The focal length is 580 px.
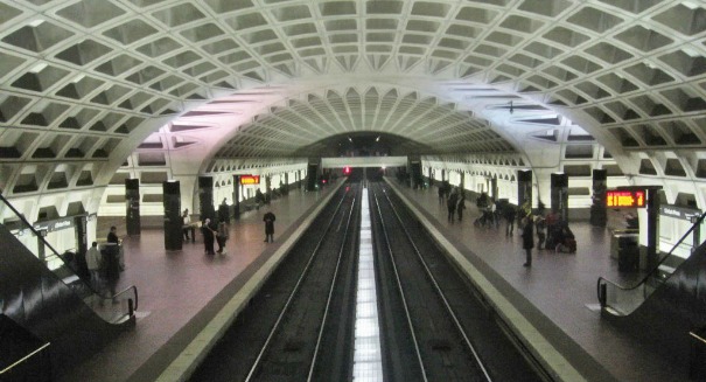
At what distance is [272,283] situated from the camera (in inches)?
666

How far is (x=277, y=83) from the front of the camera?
1878 cm

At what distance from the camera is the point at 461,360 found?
33.7ft

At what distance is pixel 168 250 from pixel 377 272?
7220 millimetres

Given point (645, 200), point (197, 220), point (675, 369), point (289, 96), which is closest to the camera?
point (675, 369)

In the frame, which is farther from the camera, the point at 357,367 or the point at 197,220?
the point at 197,220

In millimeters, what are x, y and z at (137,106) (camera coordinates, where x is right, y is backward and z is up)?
(-6319, -16953, 2459)

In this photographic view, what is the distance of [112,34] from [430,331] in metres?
8.75

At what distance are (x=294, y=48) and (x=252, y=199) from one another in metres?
27.3

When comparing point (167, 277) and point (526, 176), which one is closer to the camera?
point (167, 277)

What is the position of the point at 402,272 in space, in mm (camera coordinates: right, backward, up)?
(1630, -19266, -2717)

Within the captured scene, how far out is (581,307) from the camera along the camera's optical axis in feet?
37.3

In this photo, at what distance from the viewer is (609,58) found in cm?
1277

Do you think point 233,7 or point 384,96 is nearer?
point 233,7

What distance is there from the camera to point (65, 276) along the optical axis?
8.70 meters

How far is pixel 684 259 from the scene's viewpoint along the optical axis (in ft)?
25.9

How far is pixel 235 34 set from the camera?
1253 cm

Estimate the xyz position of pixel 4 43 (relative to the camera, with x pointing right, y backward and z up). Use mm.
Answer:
(-5554, -9219, 2340)

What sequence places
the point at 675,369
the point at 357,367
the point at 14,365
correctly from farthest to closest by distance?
the point at 357,367 > the point at 675,369 > the point at 14,365

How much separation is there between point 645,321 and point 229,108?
1862 cm

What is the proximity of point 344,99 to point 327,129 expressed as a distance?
18.7 metres

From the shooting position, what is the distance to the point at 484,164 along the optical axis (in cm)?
3941

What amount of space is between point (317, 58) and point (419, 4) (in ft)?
20.1
